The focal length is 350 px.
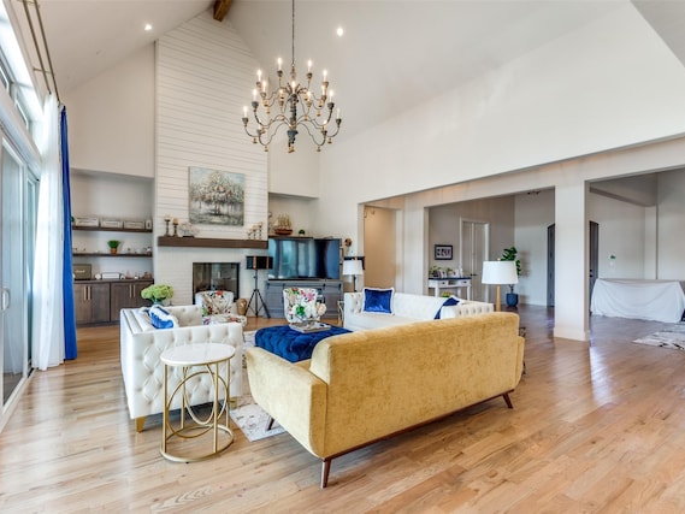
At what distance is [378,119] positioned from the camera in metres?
7.15

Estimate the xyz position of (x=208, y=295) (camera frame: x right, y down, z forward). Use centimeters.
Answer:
(-199, 57, 517)

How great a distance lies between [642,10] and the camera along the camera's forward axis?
1.73m

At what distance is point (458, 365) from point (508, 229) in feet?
29.1

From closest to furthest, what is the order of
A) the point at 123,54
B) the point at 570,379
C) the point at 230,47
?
the point at 570,379 → the point at 123,54 → the point at 230,47

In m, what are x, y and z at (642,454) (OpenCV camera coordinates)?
(1.94, 1.28, 2.38)

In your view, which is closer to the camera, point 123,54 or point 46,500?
point 46,500

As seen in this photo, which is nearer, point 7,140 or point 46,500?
point 46,500

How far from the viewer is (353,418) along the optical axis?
2.05 metres

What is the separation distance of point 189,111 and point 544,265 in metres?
9.40

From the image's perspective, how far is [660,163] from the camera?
4.77m

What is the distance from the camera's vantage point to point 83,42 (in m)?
4.54

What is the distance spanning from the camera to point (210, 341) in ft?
9.18

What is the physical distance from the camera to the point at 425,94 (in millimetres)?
6150

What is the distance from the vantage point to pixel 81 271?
6146 mm

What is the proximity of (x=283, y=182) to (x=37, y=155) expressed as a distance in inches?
196

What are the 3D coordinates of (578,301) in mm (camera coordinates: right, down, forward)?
(3607, 682, 5595)

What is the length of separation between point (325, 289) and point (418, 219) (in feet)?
8.94

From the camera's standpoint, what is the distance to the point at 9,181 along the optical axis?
310 centimetres

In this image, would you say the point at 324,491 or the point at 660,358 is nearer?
the point at 324,491

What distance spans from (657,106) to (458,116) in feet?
8.12

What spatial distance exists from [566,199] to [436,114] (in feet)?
8.16

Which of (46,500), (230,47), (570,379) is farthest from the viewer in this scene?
(230,47)
